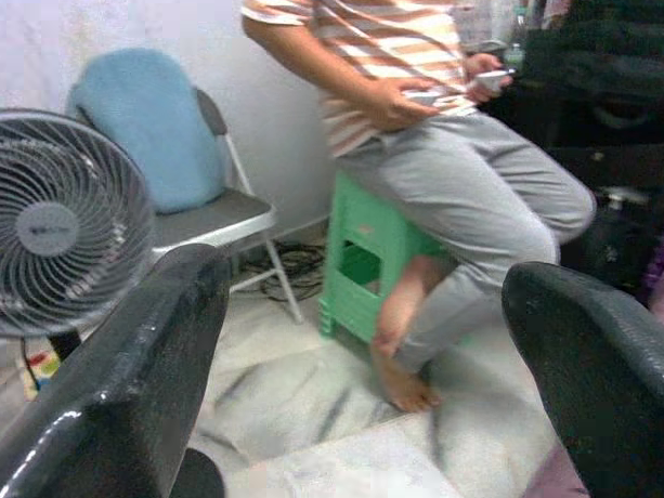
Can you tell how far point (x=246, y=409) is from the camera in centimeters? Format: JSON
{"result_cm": 109.4}
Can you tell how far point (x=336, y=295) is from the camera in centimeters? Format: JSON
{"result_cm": 119.9}
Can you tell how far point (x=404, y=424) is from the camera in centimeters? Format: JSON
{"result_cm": 105.1}
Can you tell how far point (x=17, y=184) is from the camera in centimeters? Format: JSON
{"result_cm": 50.7}
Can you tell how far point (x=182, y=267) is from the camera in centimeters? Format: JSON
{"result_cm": 8.2}
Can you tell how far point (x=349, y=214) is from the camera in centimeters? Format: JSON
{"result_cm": 107.1}
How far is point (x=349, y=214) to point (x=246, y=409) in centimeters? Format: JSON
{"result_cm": 54.7}
